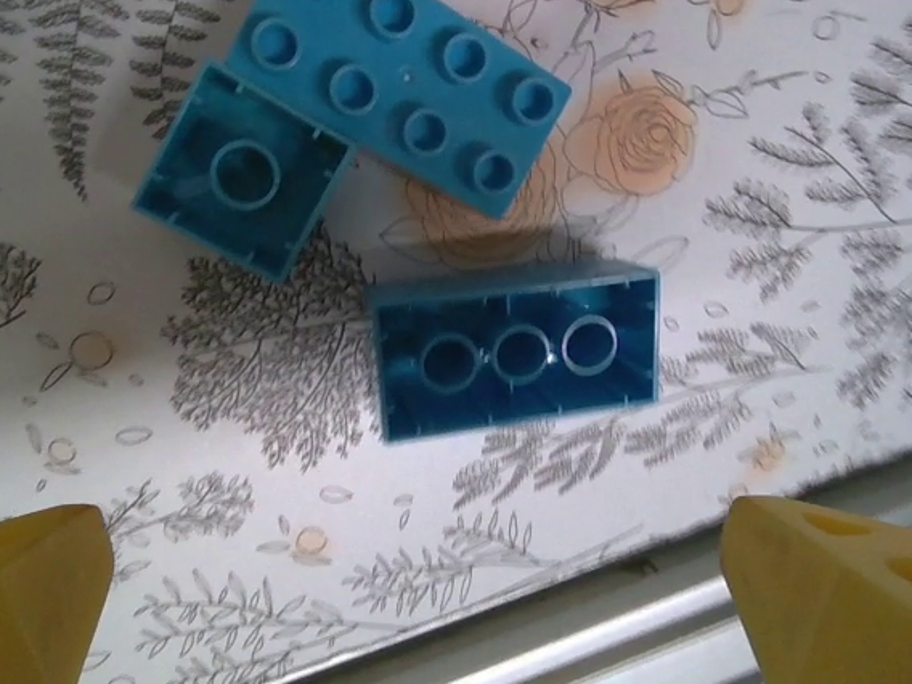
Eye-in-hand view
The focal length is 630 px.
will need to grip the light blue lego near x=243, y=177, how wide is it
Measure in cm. About 3.1 cm.
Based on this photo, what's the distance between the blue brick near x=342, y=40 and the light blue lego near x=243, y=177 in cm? About 3.2 cm.
